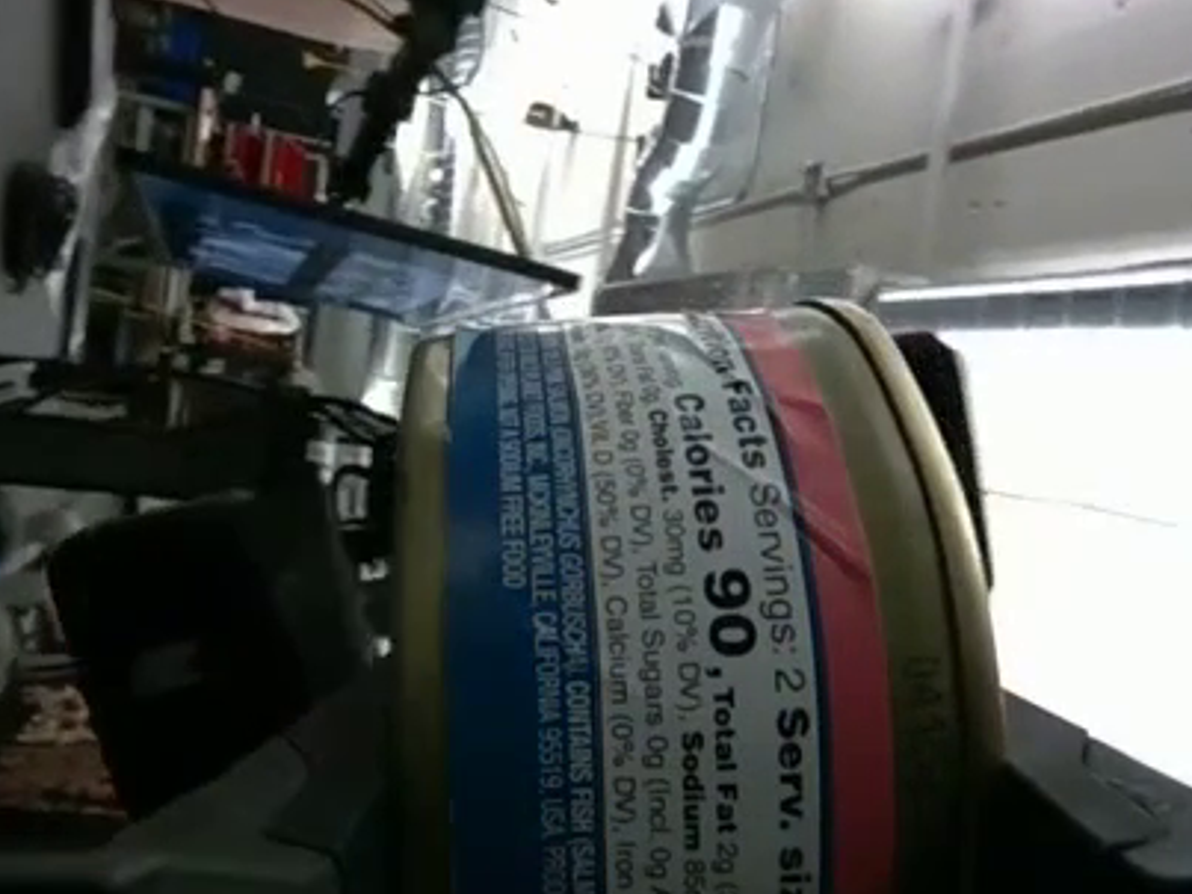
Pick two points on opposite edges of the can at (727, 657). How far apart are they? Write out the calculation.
Real size ≈ 4.5 cm
Edge pixels: (394, 663), (991, 653)
Size in the image = √((991 − 394)² + (663 − 653)²) = 597 px
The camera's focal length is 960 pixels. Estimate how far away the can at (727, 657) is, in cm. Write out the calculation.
Distance = focal length × real size / size in the image = 960 × 4.5 / 597 = 7.2 cm
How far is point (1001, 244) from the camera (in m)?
2.58
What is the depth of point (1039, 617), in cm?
218.4
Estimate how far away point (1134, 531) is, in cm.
199.7
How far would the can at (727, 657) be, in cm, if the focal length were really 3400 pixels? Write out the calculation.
Distance = focal length × real size / size in the image = 3400 × 4.5 / 597 = 25.6 cm
